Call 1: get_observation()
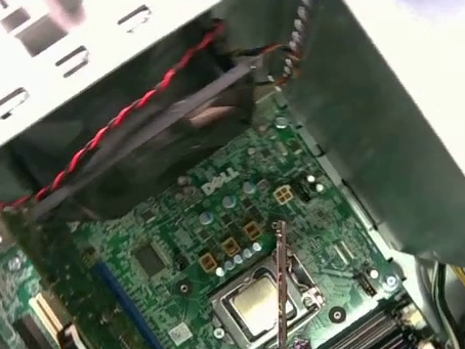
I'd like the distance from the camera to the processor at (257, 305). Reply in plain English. Its depth is about 263 millimetres.
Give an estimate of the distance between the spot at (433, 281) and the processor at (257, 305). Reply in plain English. Roughly 120 millimetres in a straight line.
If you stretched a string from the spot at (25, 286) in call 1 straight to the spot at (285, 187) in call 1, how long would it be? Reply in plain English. About 188 millimetres.
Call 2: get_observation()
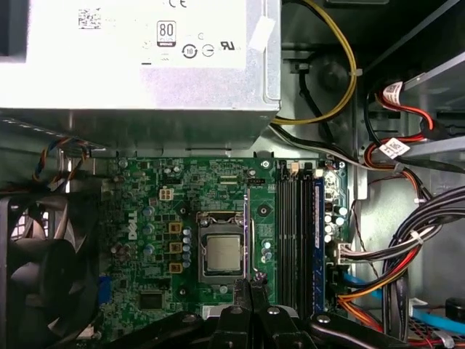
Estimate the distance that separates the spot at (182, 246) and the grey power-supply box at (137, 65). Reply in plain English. My estimate is 178 millimetres.
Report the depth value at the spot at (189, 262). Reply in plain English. About 259 millimetres.
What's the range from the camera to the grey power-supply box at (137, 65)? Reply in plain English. Around 127 millimetres.
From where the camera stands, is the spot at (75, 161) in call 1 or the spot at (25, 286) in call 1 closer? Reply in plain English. Should be the spot at (75, 161) in call 1.
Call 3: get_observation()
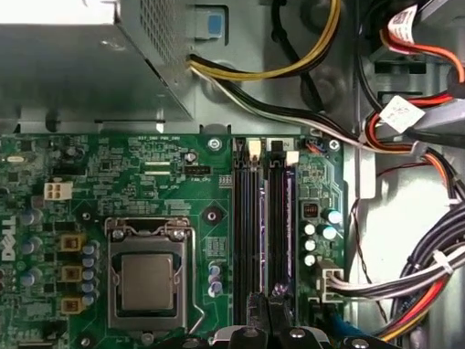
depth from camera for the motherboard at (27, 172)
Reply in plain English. The motherboard at (27, 172) sits about 219 millimetres away.
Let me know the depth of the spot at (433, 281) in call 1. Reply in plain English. I'd estimate 260 millimetres.
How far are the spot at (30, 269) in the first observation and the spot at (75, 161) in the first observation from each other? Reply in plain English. Estimated: 184 millimetres.
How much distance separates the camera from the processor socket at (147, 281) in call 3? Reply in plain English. Close to 213 millimetres.
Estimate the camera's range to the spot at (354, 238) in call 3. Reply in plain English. About 229 millimetres.
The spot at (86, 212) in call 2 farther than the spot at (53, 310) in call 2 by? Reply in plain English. Around 33 millimetres, I think.
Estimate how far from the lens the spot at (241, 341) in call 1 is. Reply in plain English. I'd say 262 millimetres.
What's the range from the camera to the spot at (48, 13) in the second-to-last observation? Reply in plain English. Depth: 126 millimetres.
